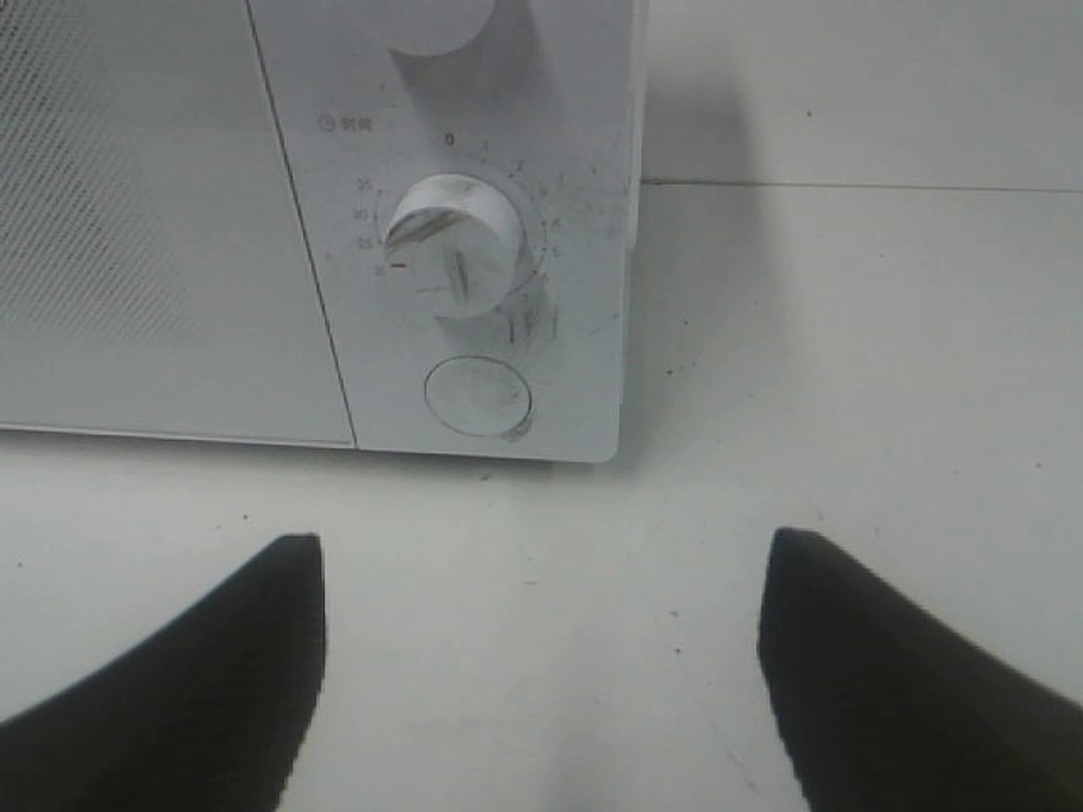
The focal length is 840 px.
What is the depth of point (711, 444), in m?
0.33
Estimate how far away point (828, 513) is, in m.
0.30
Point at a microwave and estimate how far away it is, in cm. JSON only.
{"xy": [335, 224], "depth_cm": 24.3}
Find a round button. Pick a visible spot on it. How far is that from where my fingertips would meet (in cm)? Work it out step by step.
Where the fingertips would meet: pixel (542, 592), depth ≈ 12.0 cm
Round button: pixel (476, 396), depth ≈ 27.9 cm
Ahead = object depth - fingertip depth = 27.9 - 12.0 = 15.9 cm
Right of the fingertips ≈ -2.2 cm
Down from the fingertips ≈ -2.3 cm
Straight-line distance = √(ahead² + right² + down²) = √(15.9² + (-2.2)² + (-2.3)²) = 16.2 cm
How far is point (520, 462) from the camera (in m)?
0.32
